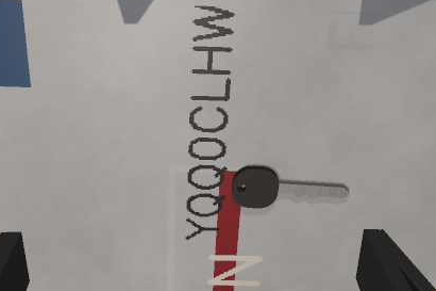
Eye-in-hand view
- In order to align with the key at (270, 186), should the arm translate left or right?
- It's right for the key at (270, 186).
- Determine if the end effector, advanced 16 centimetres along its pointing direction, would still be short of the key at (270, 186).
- no
